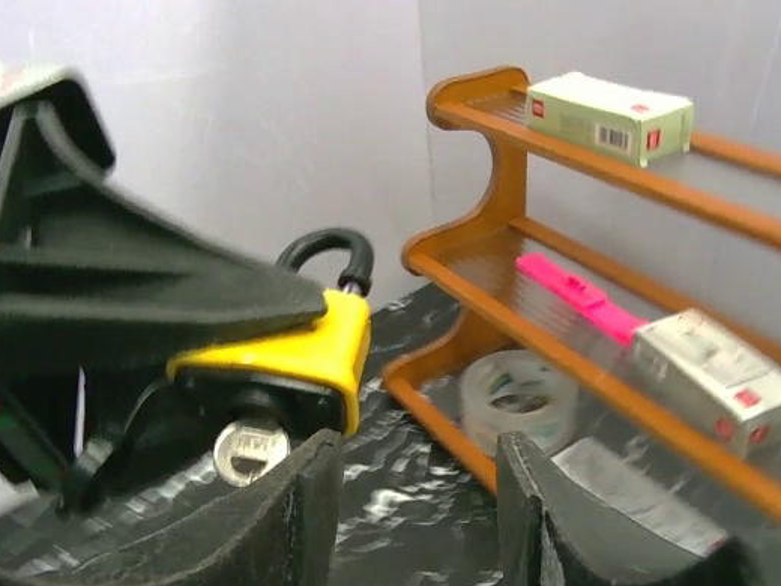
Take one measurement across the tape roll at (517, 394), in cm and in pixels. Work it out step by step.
Actual size ~ 10.7 cm
Opposite edges: (462, 405), (576, 399)
Apparent size = sqrt((576 - 462)**2 + (405 - 399)**2) = 114 px
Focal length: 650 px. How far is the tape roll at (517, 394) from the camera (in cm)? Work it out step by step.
Depth = focal length * actual size / apparent size = 650 * 10.7 / 114 = 61.0 cm
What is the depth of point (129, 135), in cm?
59.8
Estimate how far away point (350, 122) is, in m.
0.763
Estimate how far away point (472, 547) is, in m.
0.552
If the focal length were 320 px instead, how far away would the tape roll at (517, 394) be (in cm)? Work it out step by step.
Depth = focal length * actual size / apparent size = 320 * 10.7 / 114 = 30.0 cm
